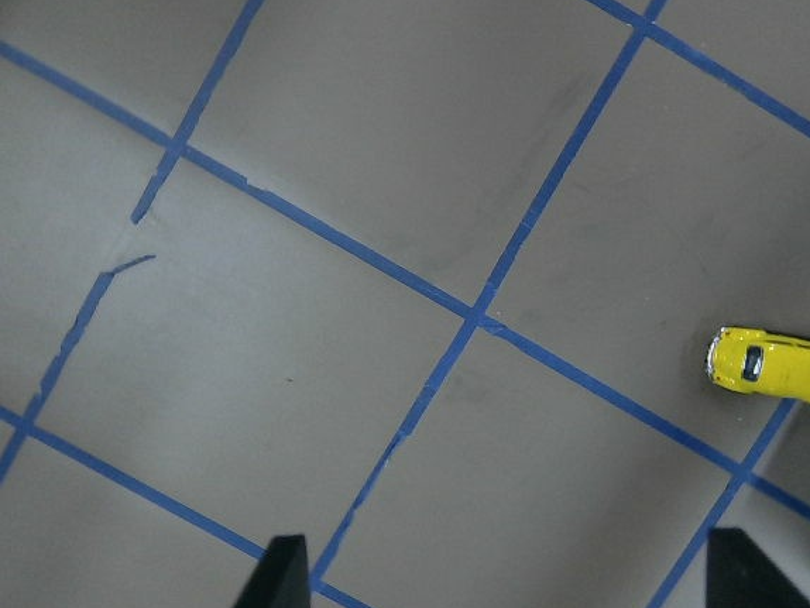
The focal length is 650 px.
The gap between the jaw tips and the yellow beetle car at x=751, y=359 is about 35.9 cm.
